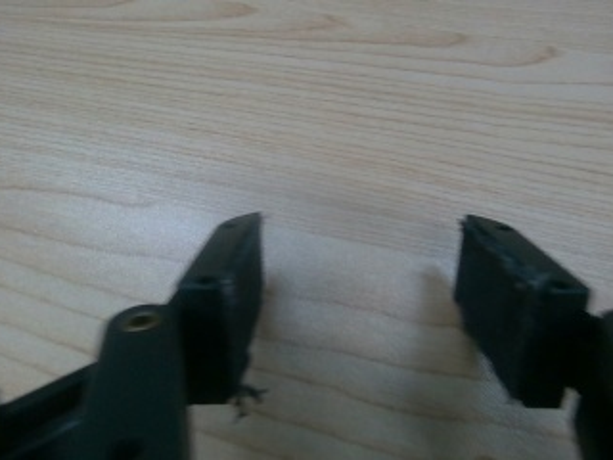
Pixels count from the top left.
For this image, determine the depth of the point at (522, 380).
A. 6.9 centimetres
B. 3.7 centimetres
A
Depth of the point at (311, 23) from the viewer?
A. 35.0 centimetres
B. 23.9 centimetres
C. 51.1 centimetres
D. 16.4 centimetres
D
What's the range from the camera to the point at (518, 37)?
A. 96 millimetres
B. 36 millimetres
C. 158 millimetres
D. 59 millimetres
C
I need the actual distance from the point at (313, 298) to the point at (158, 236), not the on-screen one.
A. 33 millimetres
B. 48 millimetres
B
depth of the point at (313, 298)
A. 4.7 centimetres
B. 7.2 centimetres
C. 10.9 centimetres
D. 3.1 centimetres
C
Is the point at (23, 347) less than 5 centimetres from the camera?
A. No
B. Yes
A
